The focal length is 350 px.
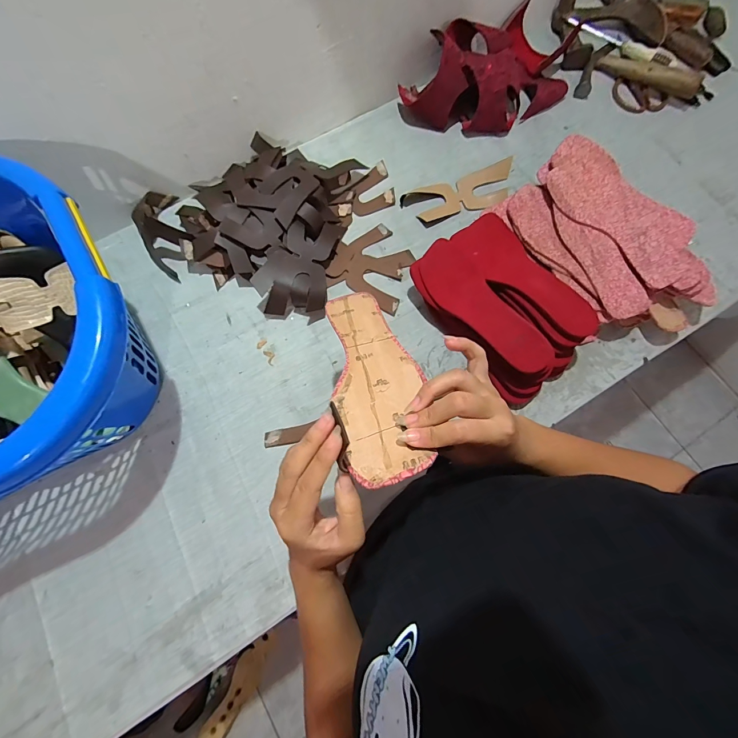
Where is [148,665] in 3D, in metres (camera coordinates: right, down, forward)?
(-0.273, 0.367, 0.431)

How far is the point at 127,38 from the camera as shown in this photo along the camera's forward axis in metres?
0.437

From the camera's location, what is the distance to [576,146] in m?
0.546

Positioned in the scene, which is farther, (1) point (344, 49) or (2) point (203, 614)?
(1) point (344, 49)

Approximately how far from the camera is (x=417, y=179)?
2.138 ft

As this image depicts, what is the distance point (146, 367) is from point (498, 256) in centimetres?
52.8

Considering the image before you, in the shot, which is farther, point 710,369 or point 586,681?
point 710,369

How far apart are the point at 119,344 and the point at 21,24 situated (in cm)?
36.7

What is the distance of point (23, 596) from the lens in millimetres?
456

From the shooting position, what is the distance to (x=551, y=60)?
0.669m

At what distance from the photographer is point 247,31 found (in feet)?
1.597

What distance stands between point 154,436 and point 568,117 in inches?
37.04

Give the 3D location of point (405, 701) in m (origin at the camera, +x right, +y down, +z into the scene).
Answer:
(0.019, 0.171, 0.179)

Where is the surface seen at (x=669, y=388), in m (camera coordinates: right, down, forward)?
(1.120, 0.071, 1.295)

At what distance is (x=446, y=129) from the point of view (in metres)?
0.683

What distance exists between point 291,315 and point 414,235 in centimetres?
26.1

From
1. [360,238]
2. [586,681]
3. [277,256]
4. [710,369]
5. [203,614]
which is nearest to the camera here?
[586,681]

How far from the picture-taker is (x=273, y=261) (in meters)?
0.541

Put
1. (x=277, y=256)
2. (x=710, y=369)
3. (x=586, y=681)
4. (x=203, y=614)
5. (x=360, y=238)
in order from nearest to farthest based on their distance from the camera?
(x=586, y=681) → (x=203, y=614) → (x=277, y=256) → (x=360, y=238) → (x=710, y=369)

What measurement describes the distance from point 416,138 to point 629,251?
1.439 ft

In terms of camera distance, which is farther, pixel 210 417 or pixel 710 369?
pixel 710 369

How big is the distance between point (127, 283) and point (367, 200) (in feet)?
1.455

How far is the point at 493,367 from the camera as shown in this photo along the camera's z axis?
499 mm
